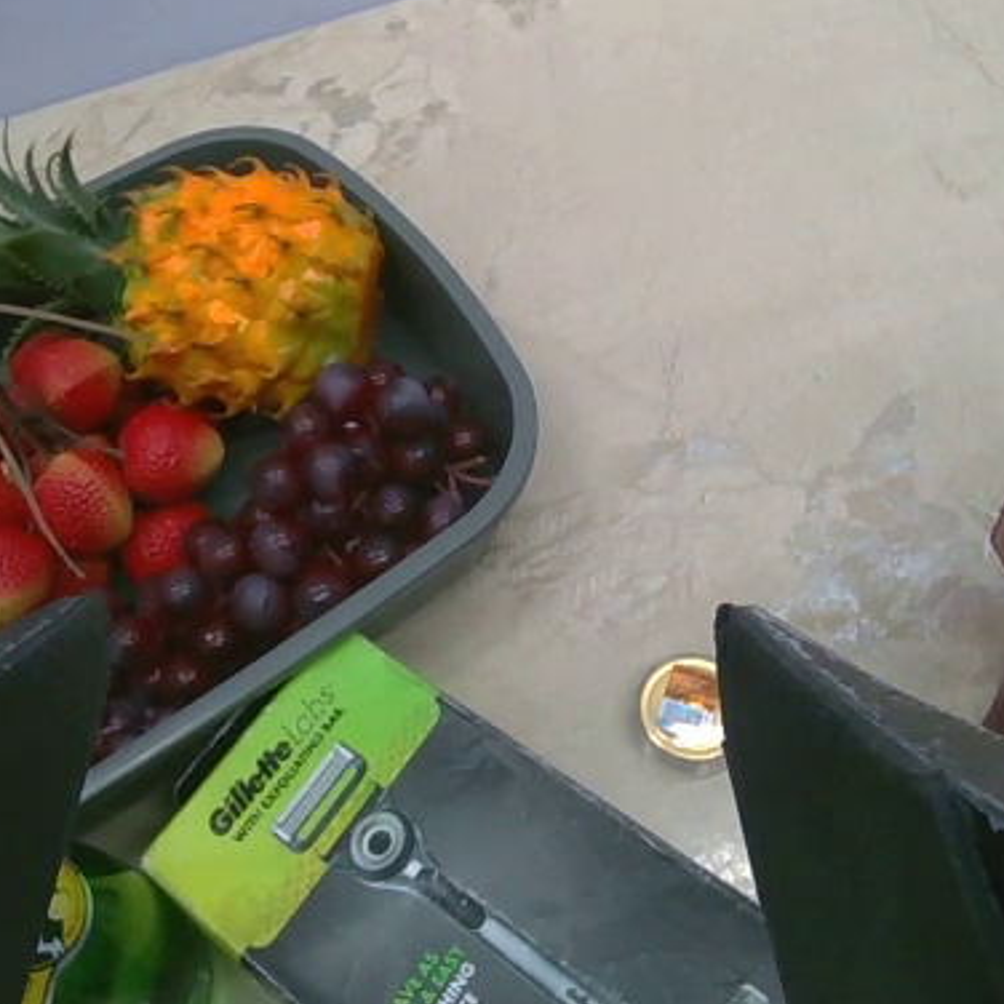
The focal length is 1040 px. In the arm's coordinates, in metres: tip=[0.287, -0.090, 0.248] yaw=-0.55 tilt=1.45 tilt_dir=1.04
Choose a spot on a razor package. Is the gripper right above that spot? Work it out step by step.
Razor package: at (452, 909)
Where the gripper would land: (520, 900)
Offset right in the picture ≈ -0.020 m
Offset up in the picture ≈ -0.003 m
Picture right, in the arm's axes = (cos(yaw), sin(yaw)) = (cos(-0.55), sin(-0.55)) = (0.853, -0.523)
Picture up, in the arm's axes = (-sin(yaw), cos(yaw)) = (0.523, 0.853)
Move = offset right × picture right + offset up × picture up = -0.020 × (0.853, -0.523) + (-0.003) × (0.523, 0.853) = (-0.019, 0.008) m
Goal = tip + move = (0.287, -0.090) + (-0.019, 0.008) = (0.268, -0.082) m
Distance to move = √((-0.019)² + 0.008²) = 0.021 m
Lined up (within 0.02 m)? 0.021 ≥ 0.02, so no
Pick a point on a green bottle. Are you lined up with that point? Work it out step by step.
Green bottle: at (118, 981)
Where the gripper would land: (520, 900)
Offset right in the picture ≈ -0.104 m
Offset up in the picture ≈ -0.024 m
Picture right, in the arm's axes = (cos(yaw), sin(yaw)) = (cos(-0.55), sin(-0.55)) = (0.853, -0.523)
Picture up, in the arm's axes = (-sin(yaw), cos(yaw)) = (0.523, 0.853)
Move = offset right × picture right + offset up × picture up = -0.104 × (0.853, -0.523) + (-0.024) × (0.523, 0.853) = (-0.101, 0.034) m
Goal = tip + move = (0.287, -0.090) + (-0.101, 0.034) = (0.186, -0.056) m
Distance to move = √((-0.101)² + 0.034²) = 0.107 m
Lined up (within 0.02 m)? 0.107 ≥ 0.02, so no
